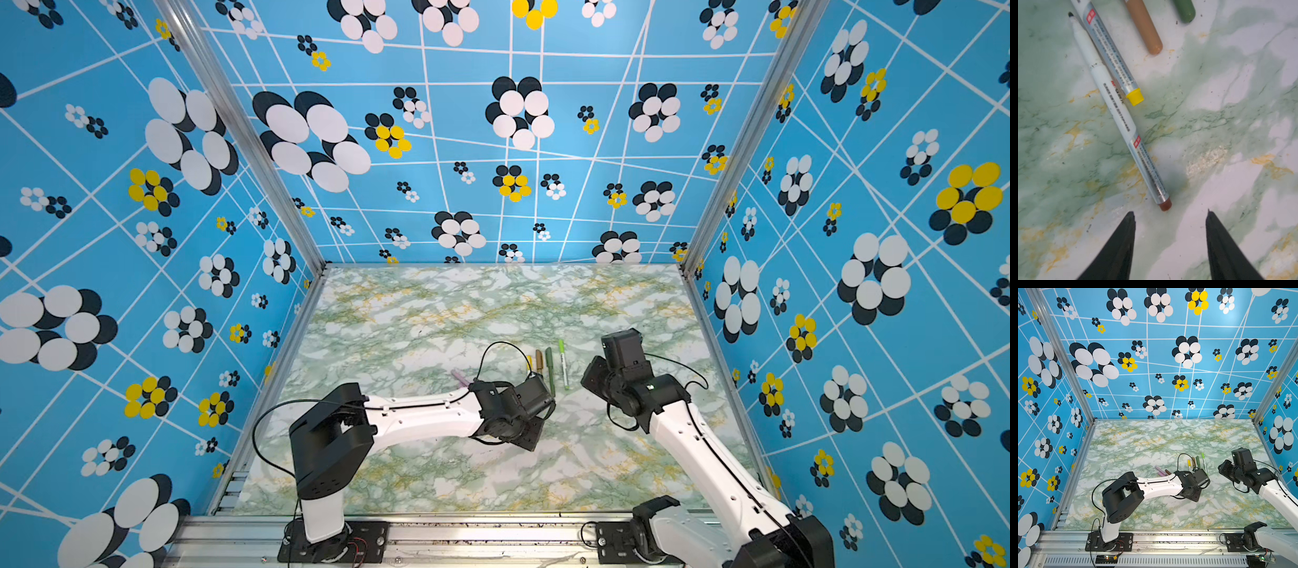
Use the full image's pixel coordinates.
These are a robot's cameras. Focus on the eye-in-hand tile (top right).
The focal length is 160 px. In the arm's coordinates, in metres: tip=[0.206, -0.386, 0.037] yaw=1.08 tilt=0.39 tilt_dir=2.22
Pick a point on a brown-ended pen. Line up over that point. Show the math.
Brown-ended pen: at (1117, 110)
Going straight down, the gripper lands at: (1164, 204)
Offset right in the image: about -0.030 m
Offset up in the image: about 0.062 m
Image right, in the arm's axes = (cos(yaw), sin(yaw)) = (cos(1.08), sin(1.08)) = (0.471, 0.882)
Image up, in the arm's axes = (-sin(yaw), cos(yaw)) = (-0.882, 0.471)
Move = offset right * image right + offset up * image up = -0.030 * (0.471, 0.882) + 0.062 * (-0.882, 0.471) = (-0.069, 0.003) m
Goal = tip + move = (0.206, -0.386) + (-0.069, 0.003) = (0.137, -0.383) m
Distance to move = sqrt((-0.069)^2 + 0.003^2) = 0.069 m
Lined up before the move (within 0.02 m)? 0.069 >= 0.02, so no
